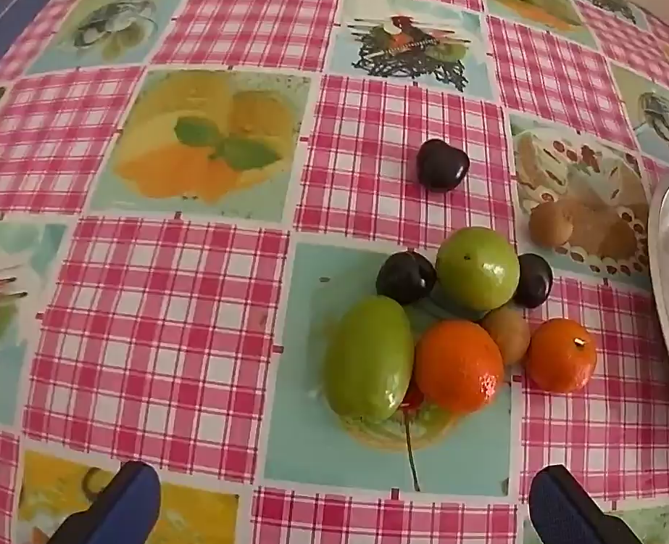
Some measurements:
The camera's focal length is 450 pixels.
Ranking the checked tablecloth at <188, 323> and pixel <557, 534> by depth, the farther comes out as the checked tablecloth at <188, 323>.
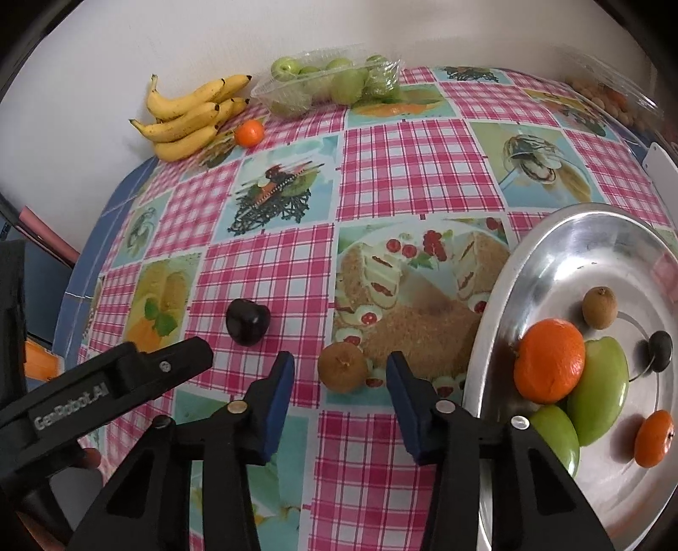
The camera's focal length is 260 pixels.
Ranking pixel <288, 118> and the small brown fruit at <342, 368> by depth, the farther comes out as pixel <288, 118>.
